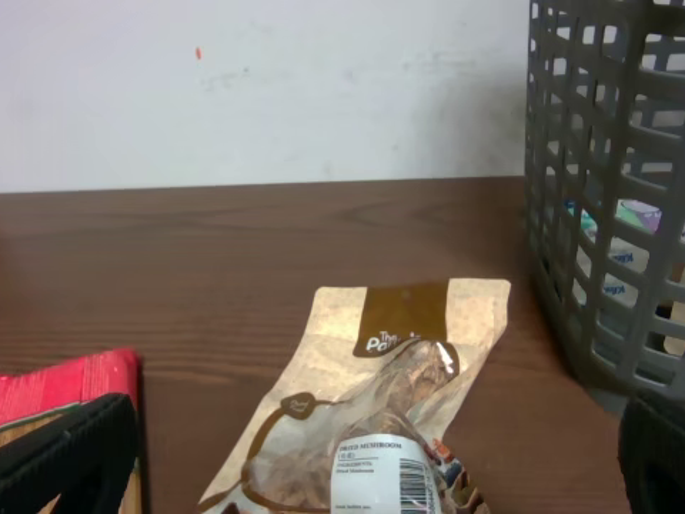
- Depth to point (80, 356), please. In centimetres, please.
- 36.6 cm.
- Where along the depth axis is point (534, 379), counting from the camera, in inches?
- 12.4 in.
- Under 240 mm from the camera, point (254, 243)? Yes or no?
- No.
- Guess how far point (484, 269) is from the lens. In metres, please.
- 0.432 m.
